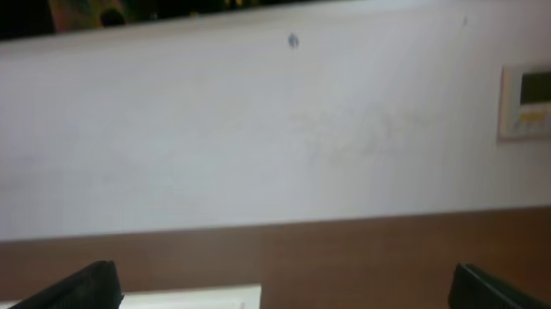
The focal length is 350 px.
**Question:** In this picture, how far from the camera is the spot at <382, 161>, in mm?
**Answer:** 622 mm

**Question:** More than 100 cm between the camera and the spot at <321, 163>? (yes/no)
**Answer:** no

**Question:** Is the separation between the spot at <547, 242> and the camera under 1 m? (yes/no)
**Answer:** yes

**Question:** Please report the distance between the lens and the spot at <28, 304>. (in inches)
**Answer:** 2.7 in

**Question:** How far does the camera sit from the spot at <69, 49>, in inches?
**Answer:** 24.0 in

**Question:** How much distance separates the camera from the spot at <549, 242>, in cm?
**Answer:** 51.5 cm

